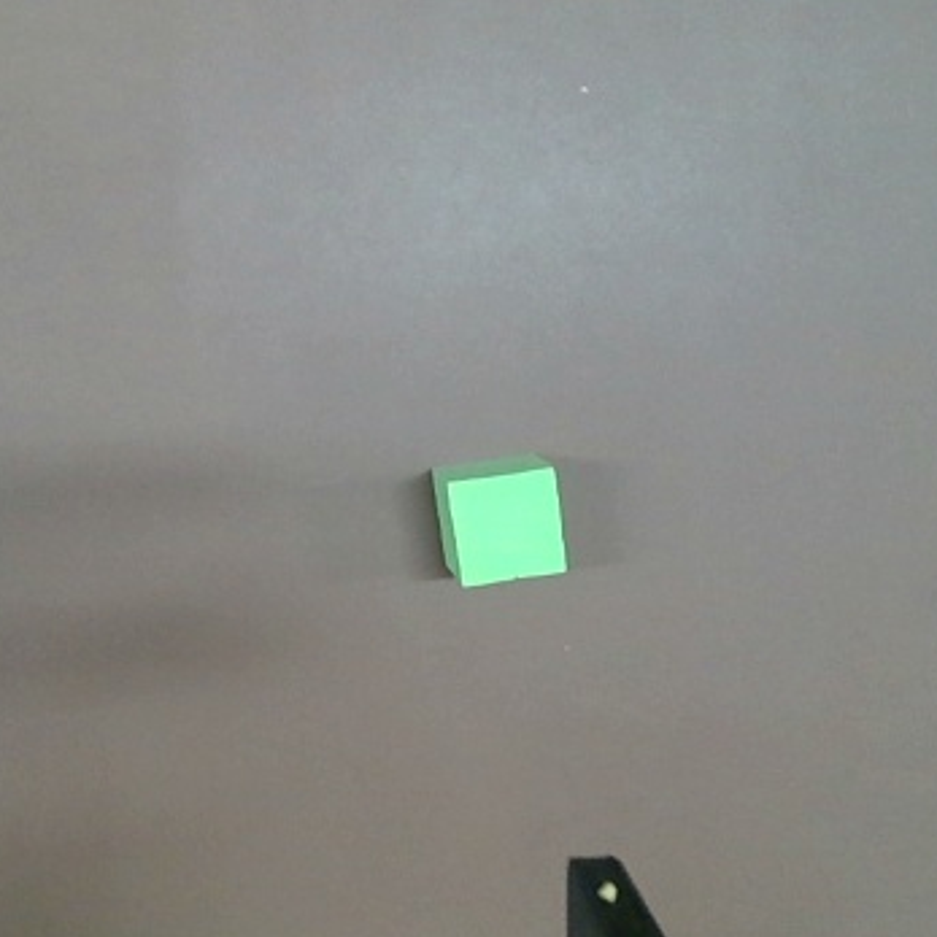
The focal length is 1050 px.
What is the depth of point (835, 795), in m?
0.66
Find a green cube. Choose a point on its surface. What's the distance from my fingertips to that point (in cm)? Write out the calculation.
Where the fingertips would meet: pixel (264, 873), depth ≈ 16.4 cm
Green cube: pixel (498, 509), depth ≈ 56.6 cm
Ahead = object depth − fingertip depth = 56.6 − 16.4 = 40.2 cm
Right of the fingertips ≈ 10.0 cm
Down from the fingertips ≈ -5.1 cm
Straight-line distance = √(ahead² + right² + down²) = √(40.2² + 10.0² + (-5.1)²) = 41.7 cm
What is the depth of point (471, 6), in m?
0.57
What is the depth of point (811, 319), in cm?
60.5
